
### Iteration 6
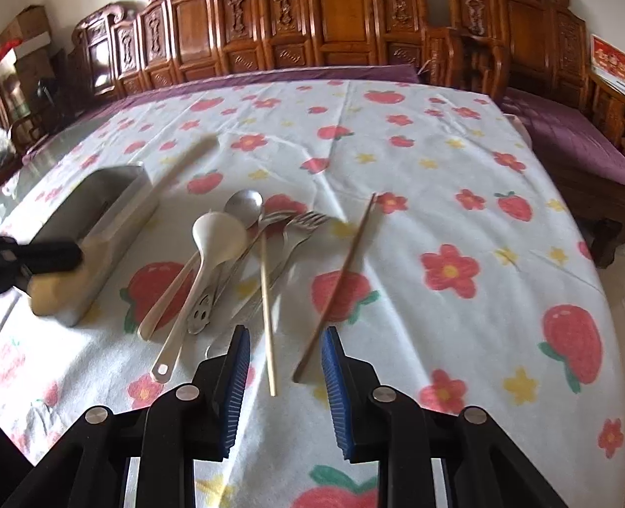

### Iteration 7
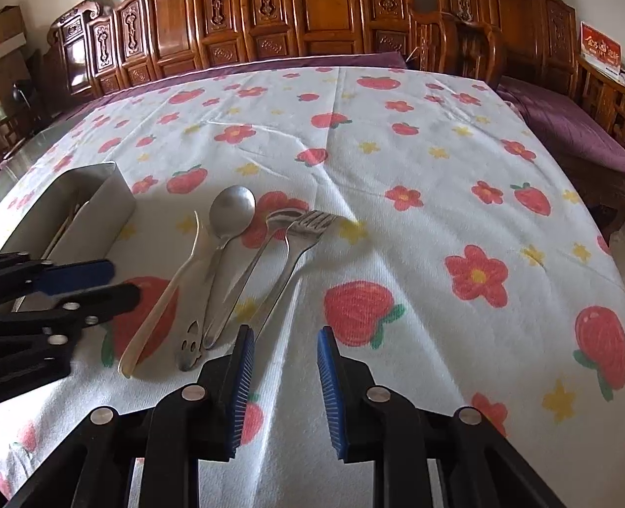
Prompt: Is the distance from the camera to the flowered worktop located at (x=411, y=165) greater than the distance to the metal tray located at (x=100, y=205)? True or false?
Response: True

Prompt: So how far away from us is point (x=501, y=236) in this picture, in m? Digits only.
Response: 0.229

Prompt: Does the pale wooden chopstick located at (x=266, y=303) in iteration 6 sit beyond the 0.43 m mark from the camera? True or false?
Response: False

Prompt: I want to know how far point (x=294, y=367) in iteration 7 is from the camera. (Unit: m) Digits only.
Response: 0.173

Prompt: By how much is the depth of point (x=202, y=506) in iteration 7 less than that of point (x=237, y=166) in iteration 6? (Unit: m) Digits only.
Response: 0.265

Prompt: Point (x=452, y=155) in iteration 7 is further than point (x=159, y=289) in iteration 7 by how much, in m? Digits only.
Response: 0.095

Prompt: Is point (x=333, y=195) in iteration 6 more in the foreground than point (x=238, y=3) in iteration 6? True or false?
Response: True

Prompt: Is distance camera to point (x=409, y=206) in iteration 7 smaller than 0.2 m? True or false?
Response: False

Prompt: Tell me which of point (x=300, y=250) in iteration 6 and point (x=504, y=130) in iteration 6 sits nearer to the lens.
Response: point (x=300, y=250) in iteration 6

